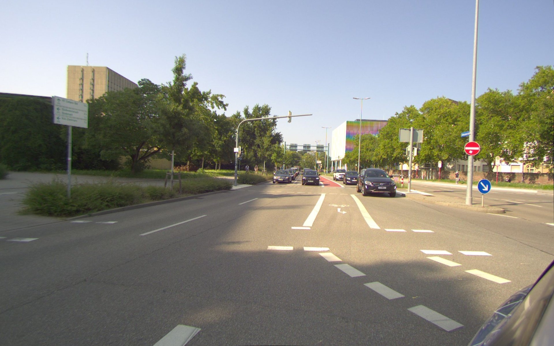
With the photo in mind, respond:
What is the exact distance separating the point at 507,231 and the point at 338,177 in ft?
109

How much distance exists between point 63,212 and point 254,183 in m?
18.6

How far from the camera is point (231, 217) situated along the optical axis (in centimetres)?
880

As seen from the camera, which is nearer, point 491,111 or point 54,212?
point 54,212

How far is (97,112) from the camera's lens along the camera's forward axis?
1988 centimetres

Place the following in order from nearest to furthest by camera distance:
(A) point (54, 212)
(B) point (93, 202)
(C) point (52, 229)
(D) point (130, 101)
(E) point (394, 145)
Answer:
(C) point (52, 229), (A) point (54, 212), (B) point (93, 202), (D) point (130, 101), (E) point (394, 145)

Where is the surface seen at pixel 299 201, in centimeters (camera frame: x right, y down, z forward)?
(124, 143, 1333)

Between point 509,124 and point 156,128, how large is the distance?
188 feet

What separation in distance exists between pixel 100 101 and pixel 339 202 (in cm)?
1966

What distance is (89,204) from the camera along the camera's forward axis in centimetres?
878

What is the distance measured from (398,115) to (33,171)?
79072 mm

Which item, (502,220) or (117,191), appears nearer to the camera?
(502,220)

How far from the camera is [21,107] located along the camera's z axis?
2335cm

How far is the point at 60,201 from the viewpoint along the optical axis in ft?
27.2

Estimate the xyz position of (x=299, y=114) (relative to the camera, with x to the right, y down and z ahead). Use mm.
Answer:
(2022, -4131, 22282)

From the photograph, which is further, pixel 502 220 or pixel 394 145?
pixel 394 145

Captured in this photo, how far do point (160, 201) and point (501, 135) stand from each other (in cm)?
5629

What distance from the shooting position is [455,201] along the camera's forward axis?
13092 millimetres

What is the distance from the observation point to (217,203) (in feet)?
39.7

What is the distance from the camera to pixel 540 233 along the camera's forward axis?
7022 millimetres

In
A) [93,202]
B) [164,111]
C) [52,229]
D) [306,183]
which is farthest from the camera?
[306,183]

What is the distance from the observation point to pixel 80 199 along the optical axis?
895cm

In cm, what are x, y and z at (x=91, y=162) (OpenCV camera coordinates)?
(-1758, -70, 2774)
